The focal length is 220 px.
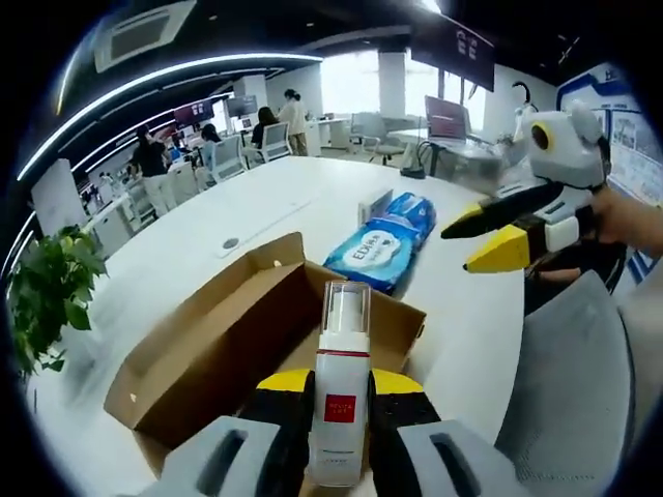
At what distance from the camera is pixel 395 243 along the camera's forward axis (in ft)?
1.16

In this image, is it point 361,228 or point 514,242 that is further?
point 361,228

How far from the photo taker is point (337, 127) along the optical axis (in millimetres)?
3751

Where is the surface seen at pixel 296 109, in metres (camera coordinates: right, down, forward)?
(-0.659, -2.352, 2.547)

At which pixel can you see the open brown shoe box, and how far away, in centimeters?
[206,347], 17.5 centimeters

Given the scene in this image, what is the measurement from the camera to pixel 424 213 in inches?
16.42

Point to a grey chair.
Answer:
(575, 383)

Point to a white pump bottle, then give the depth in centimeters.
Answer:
(340, 392), 9.5 centimeters

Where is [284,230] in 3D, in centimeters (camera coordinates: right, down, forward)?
(-13.1, -8.8, 48.4)

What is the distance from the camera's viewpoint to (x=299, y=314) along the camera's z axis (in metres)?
0.27

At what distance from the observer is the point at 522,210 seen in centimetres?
14.0

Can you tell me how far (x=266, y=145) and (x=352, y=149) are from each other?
6.736 feet

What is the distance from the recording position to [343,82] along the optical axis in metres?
3.47

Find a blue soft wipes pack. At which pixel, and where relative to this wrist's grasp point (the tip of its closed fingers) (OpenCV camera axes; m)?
(383, 242), offset (0.073, -0.093, 0.234)

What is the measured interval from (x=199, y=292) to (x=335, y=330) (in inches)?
11.30

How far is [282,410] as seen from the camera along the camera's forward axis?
2.64 inches

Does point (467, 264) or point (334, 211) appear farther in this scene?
point (334, 211)

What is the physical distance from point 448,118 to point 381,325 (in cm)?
111.3

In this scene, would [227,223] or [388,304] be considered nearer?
[388,304]

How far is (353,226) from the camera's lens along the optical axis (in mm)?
481

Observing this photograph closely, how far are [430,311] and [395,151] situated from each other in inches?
109.25
